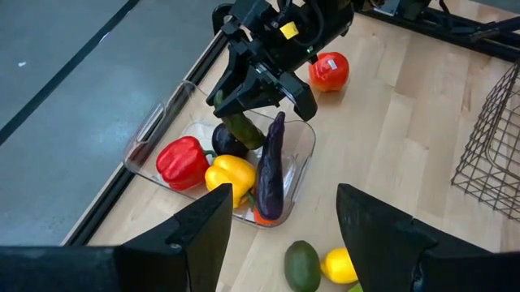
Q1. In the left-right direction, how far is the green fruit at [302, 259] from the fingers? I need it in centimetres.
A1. 4.6 centimeters to the right

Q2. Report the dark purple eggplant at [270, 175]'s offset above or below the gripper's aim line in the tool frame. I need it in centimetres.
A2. 11.2 centimeters down

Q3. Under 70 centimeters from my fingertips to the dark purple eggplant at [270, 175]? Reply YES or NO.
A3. YES

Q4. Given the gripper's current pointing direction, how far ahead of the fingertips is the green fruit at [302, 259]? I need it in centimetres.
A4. 20.0 centimeters

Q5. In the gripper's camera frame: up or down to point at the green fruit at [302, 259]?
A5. down

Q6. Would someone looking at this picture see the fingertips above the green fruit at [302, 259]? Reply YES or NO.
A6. YES

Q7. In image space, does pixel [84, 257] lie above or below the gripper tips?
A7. below

